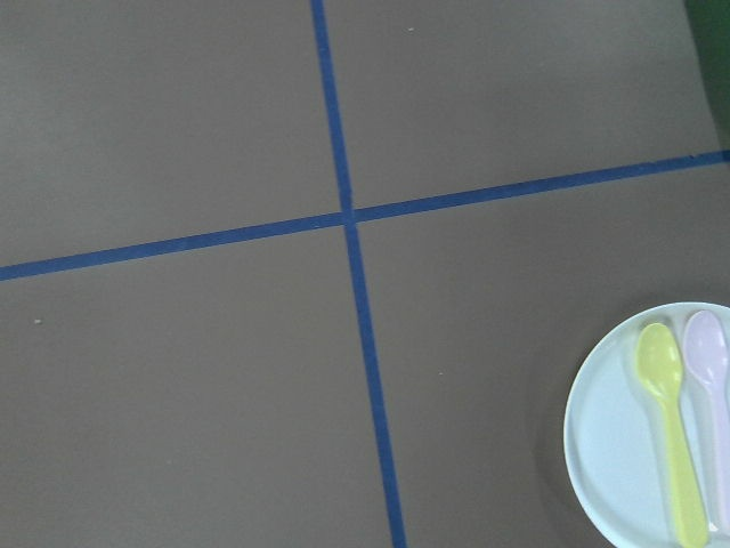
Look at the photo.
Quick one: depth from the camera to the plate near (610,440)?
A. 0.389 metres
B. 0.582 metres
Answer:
A
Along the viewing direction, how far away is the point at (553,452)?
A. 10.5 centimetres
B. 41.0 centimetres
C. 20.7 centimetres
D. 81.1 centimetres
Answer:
B
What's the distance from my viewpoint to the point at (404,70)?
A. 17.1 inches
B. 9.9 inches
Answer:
A
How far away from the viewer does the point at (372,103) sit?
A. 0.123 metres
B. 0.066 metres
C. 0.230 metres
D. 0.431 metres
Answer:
D
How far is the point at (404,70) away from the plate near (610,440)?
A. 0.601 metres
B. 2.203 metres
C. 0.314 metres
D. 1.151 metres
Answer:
C
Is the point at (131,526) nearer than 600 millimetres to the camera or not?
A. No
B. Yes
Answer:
B
